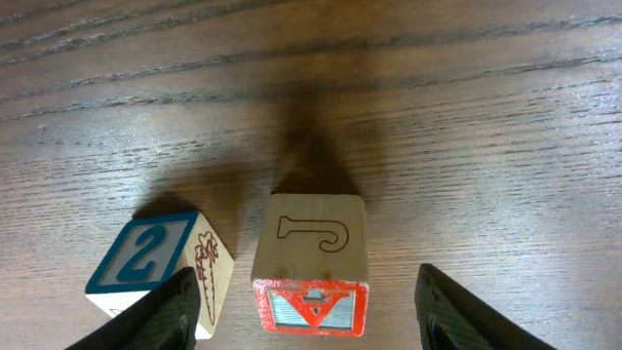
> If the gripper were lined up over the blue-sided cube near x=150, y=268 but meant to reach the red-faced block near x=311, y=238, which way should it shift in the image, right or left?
right
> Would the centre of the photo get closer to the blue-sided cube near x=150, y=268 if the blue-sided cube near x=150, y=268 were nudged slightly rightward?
yes
